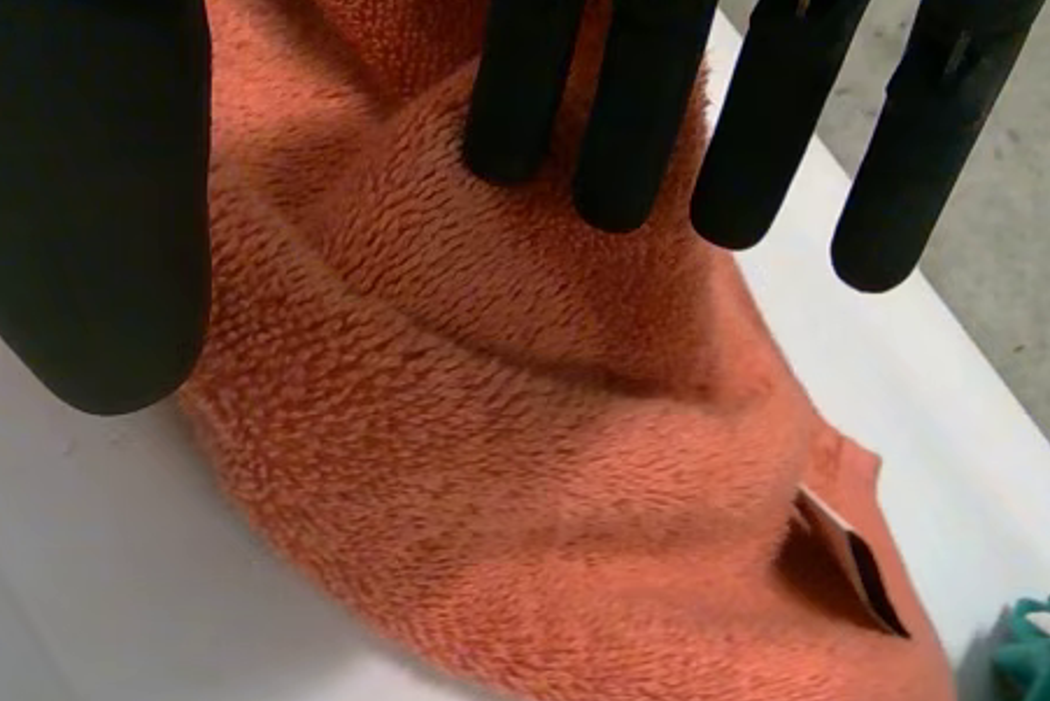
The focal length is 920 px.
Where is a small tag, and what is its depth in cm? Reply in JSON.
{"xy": [843, 541], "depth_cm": 19.4}
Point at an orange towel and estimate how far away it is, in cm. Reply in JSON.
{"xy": [525, 429], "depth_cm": 13.6}
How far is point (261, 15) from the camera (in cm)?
18.0
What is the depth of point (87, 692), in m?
0.108
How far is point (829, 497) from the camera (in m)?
0.226
